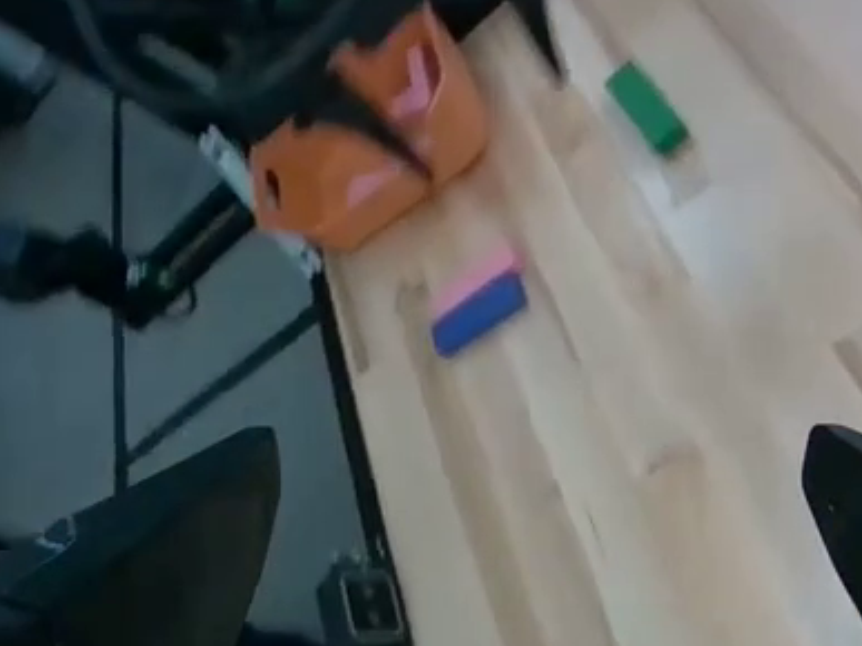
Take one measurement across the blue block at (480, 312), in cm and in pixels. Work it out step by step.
Actual size ≈ 7.7 cm
Opposite edges: (435, 344), (521, 285)
Size in pixels = √((521 − 435)² + (344 − 285)²) = 104 px
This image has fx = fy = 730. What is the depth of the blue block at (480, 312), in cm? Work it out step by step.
Depth = focal length × actual size ÷ size in pixels = 730 × 7.7 ÷ 104 = 54.0 cm
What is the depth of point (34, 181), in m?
3.546
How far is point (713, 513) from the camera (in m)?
0.392
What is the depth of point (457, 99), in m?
0.532
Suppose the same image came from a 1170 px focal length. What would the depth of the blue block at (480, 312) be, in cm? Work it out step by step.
Depth = focal length × actual size ÷ size in pixels = 1170 × 7.7 ÷ 104 = 86.6 cm
